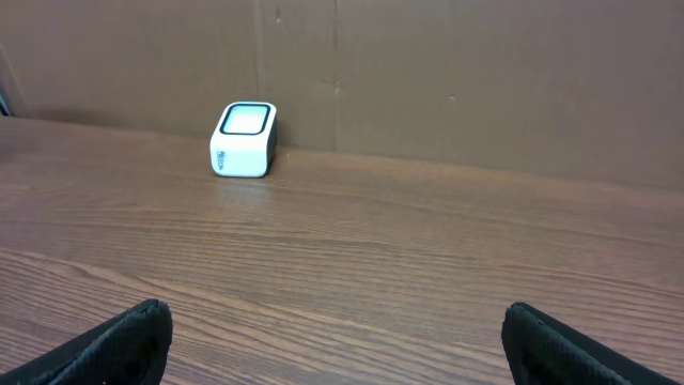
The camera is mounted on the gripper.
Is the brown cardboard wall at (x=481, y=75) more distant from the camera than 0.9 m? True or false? False
